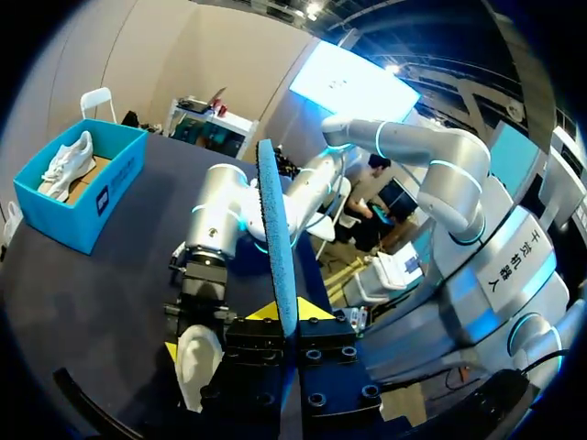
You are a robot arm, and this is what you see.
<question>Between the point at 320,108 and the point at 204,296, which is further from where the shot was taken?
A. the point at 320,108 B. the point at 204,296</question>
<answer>A</answer>
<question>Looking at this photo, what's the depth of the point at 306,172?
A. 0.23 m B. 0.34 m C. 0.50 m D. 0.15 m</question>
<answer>C</answer>
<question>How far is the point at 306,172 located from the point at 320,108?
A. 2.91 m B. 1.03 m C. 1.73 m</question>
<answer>C</answer>
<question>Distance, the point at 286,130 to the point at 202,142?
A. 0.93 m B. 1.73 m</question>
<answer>A</answer>
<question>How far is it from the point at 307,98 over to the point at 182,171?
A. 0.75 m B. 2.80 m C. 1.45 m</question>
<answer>C</answer>
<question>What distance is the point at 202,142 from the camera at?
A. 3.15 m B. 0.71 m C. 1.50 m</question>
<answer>C</answer>
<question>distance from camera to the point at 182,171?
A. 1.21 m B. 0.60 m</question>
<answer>B</answer>
